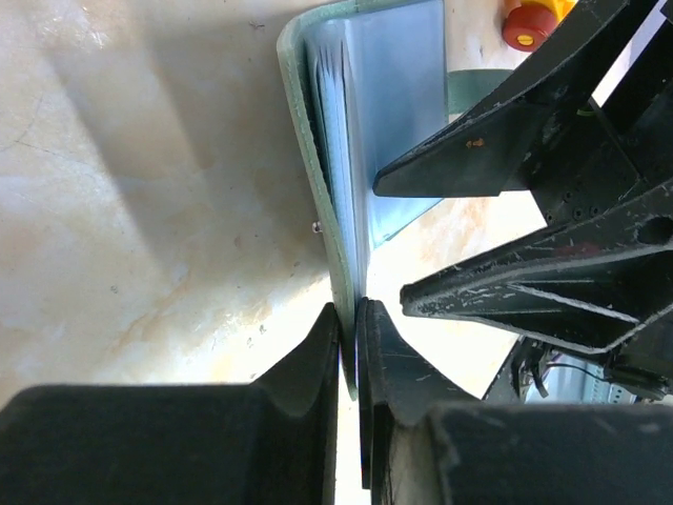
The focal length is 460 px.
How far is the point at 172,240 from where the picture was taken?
0.453 ft

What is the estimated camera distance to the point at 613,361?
0.450 meters

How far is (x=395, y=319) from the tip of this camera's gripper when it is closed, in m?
0.113

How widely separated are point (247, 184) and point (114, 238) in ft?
0.150

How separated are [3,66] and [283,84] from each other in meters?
0.079

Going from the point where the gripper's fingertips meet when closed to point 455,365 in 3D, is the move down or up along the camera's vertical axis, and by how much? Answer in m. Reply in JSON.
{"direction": "down", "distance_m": 0.068}

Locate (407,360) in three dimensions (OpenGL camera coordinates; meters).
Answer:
(0.015, -0.023, -0.095)

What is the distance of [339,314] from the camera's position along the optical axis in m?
0.132

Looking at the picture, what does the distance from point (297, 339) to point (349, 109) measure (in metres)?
0.096

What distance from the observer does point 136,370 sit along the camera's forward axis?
0.460 ft

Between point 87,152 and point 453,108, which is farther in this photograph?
point 453,108

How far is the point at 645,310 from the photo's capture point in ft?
0.477

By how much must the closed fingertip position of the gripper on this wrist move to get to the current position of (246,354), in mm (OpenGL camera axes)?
(-40, -19, -25)

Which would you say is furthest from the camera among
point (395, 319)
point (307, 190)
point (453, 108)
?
point (395, 319)

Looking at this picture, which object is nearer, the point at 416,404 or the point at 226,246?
the point at 416,404

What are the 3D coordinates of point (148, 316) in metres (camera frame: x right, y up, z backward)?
(-0.056, -0.019, -0.139)

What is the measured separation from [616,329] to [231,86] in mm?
155

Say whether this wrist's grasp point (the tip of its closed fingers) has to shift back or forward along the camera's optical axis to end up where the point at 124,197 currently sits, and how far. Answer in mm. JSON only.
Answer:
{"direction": "back", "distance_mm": 25}

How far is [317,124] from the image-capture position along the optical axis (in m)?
0.144

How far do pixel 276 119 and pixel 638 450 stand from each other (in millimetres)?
145

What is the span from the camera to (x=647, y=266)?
0.144 m

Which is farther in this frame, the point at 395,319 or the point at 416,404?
the point at 395,319

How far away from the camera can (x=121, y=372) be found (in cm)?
13.7

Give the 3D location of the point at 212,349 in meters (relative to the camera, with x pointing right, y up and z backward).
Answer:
(-0.043, -0.034, -0.161)

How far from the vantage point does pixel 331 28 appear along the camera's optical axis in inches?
6.07

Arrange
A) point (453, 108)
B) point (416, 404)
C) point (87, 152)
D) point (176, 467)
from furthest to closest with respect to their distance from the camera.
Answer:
point (453, 108) → point (87, 152) → point (416, 404) → point (176, 467)

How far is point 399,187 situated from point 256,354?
91 mm
